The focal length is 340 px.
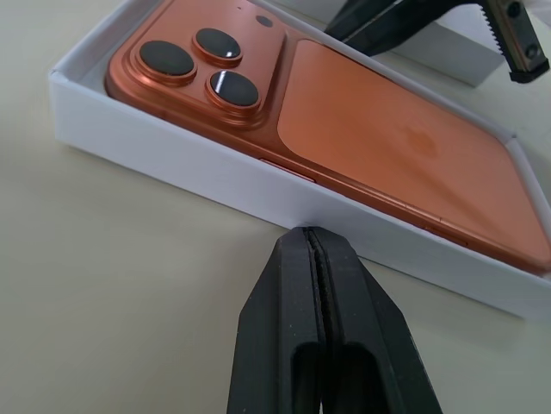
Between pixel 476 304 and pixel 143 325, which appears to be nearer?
pixel 143 325

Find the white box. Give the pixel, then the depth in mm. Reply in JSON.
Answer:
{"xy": [164, 159], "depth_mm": 85}

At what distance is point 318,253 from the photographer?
0.08 m

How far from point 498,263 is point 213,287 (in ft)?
0.27

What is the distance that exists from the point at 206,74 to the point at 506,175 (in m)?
0.13

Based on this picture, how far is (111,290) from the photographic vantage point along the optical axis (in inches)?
3.05

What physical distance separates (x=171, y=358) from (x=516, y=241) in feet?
0.36

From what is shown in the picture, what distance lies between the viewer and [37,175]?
0.08 metres

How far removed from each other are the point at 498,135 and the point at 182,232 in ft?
0.55

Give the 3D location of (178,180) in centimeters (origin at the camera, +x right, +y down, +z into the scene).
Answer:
(-2.6, -0.8, 8.9)

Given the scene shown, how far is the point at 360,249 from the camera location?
0.10 metres

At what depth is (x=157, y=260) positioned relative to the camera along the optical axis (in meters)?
0.08

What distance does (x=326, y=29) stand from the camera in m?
0.16

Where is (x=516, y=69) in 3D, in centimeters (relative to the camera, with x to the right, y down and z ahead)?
(10.4, -6.0, 14.4)

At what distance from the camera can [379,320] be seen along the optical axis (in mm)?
61

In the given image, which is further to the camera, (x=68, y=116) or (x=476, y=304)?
(x=476, y=304)

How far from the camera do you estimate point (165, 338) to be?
7.6cm
